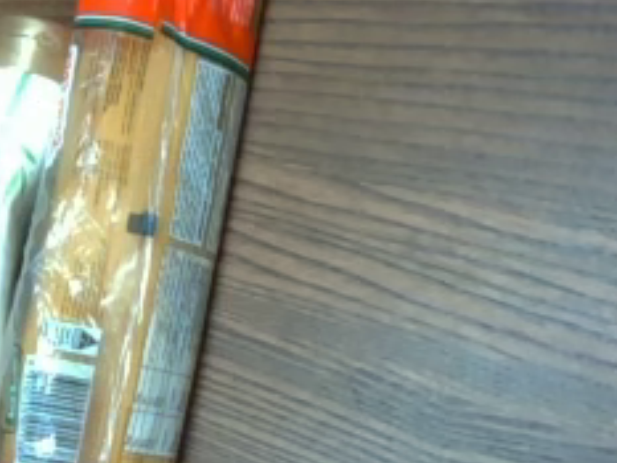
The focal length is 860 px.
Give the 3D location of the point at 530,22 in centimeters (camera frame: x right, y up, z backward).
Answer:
(8.6, 8.2, -36.2)

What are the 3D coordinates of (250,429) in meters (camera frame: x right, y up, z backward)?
(-0.024, -0.081, -0.345)

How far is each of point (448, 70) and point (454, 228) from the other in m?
0.066

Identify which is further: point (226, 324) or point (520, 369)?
point (226, 324)

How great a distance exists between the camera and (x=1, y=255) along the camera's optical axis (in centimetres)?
33.4

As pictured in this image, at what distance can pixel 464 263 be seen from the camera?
1.126 feet

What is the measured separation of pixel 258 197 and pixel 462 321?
0.098m

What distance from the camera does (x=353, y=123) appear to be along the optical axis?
0.368 m

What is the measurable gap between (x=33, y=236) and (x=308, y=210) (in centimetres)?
11.3

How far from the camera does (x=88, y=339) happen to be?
315 millimetres

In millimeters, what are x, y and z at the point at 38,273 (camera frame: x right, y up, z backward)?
(-105, -16, -322)

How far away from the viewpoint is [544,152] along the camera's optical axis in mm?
348

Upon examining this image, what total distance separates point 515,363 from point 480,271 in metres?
0.037

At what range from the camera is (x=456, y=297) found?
1.117 ft

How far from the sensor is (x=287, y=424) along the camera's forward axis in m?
0.342

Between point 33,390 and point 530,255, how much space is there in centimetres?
19.4

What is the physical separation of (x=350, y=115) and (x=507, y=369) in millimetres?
121

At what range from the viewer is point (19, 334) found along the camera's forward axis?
1.038ft

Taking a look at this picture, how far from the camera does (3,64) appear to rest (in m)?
0.364
